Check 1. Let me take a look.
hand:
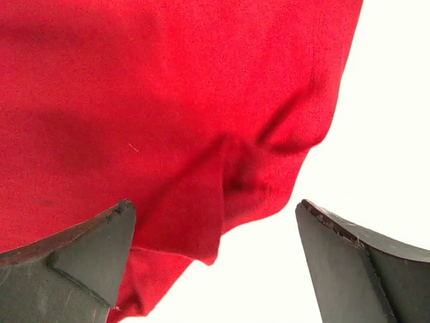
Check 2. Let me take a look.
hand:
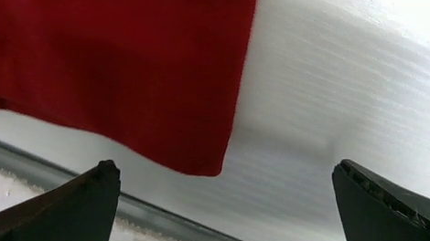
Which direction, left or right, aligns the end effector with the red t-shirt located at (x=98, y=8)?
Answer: Left.
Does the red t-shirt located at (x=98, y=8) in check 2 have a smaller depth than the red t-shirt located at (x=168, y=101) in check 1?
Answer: Yes.
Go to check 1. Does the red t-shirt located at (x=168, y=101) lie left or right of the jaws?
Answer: Left.
